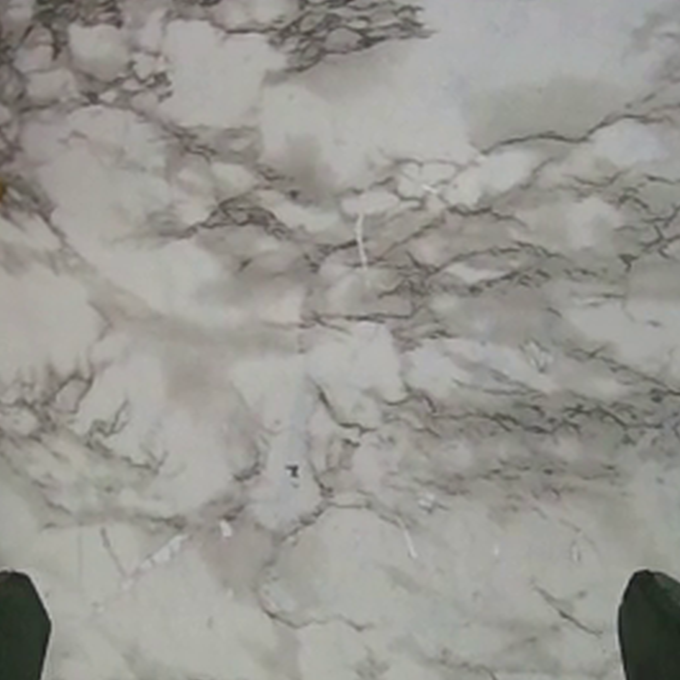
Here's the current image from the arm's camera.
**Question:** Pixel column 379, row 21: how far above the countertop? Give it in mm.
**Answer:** 0 millimeters

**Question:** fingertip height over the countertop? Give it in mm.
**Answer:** 197 millimeters

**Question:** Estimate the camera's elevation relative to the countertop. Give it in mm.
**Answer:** 313 millimeters

